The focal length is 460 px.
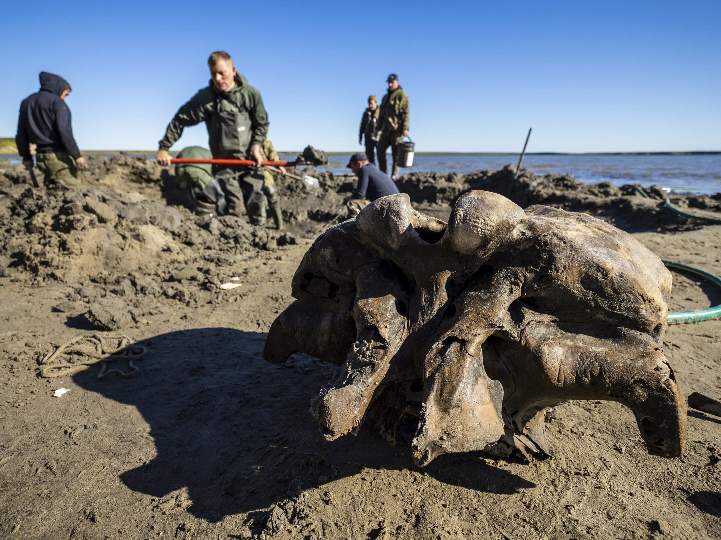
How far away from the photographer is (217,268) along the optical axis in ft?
17.9

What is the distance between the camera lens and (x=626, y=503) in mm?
1949

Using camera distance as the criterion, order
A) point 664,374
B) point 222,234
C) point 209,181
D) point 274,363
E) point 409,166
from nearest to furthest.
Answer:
point 664,374 < point 274,363 < point 222,234 < point 209,181 < point 409,166

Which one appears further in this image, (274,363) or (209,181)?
(209,181)

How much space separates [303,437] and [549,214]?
1.69 metres

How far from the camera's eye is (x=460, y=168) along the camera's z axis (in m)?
37.2

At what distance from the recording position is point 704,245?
6582 mm

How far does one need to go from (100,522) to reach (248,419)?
846mm

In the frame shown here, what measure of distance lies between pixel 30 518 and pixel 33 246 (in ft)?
14.1

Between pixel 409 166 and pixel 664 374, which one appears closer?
pixel 664 374

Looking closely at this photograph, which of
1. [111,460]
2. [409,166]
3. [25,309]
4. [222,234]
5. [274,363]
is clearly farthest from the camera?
[409,166]

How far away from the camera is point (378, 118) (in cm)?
1253

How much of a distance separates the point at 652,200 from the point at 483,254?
385 inches

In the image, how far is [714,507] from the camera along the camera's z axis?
1918 millimetres

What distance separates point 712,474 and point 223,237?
20.0 ft

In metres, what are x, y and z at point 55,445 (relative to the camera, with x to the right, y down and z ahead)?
(-1.64, 0.95, 2.45)

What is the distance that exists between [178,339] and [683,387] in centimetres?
367

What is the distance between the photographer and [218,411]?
271 cm

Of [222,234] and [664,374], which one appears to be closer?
[664,374]

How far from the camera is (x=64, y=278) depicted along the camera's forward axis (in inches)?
195

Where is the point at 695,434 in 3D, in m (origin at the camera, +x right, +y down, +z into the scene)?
(1.78, 0.88, 2.42)

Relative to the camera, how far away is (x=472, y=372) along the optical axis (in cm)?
189

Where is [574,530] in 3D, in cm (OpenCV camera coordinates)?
(86, 104, 182)
